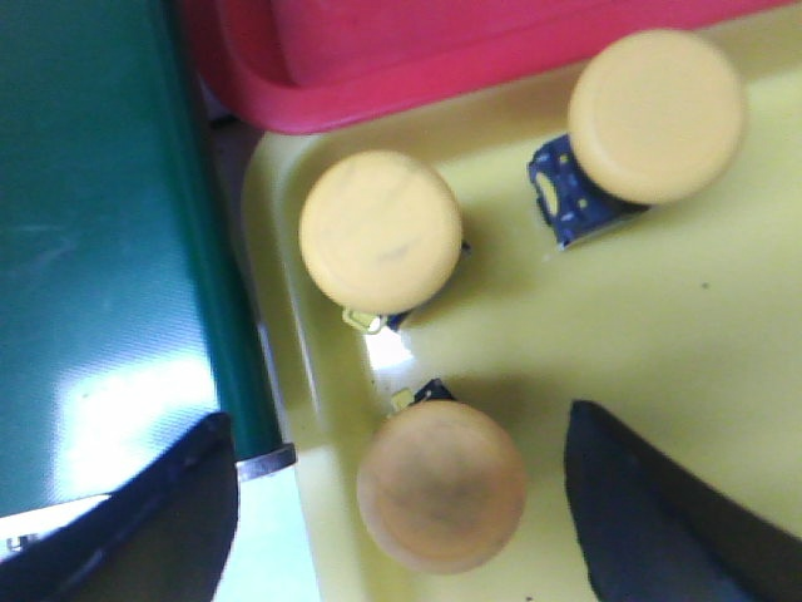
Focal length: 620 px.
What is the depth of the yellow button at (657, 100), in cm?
13.6
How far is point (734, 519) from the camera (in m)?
0.076
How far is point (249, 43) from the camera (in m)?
0.204
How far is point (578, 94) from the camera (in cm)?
14.4
